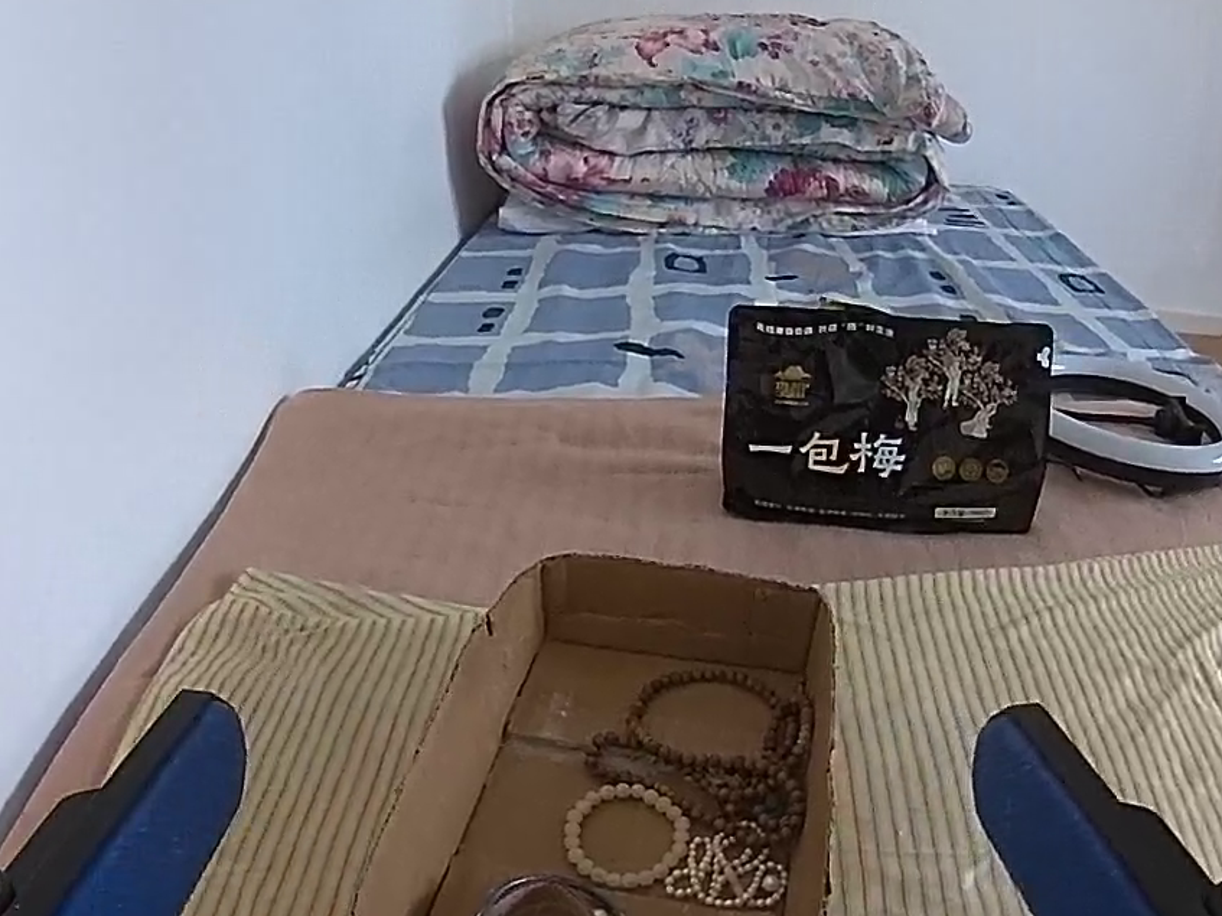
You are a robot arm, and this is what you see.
how far away is the shallow cardboard box from the camera in this shot
14.9 in

To pick up the black bag, how wide is it across?
6.0 in

what is distance of the black bag to the camera
23.6 in

